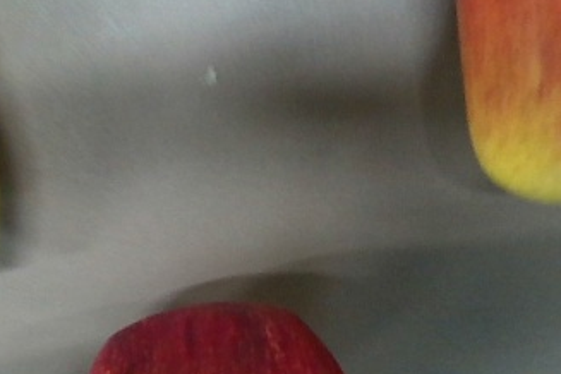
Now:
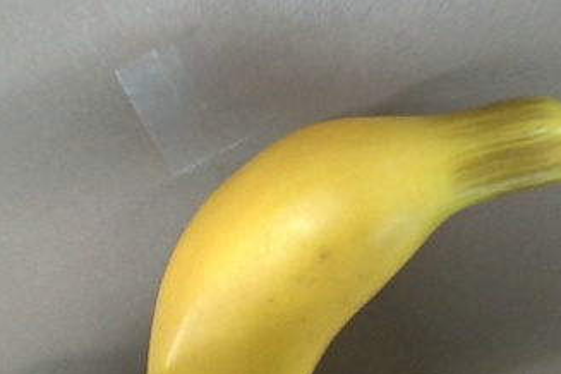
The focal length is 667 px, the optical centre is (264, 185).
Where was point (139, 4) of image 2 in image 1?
out of view
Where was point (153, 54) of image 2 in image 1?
out of view
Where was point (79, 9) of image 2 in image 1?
out of view
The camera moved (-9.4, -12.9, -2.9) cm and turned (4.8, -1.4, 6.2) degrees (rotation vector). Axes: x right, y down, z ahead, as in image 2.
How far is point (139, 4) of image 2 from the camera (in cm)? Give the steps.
Match in image 1: out of view, so can't triangulate
Depth: about 15.9 cm
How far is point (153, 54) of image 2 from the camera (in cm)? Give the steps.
Match in image 1: out of view, so can't triangulate
Depth: about 16.2 cm
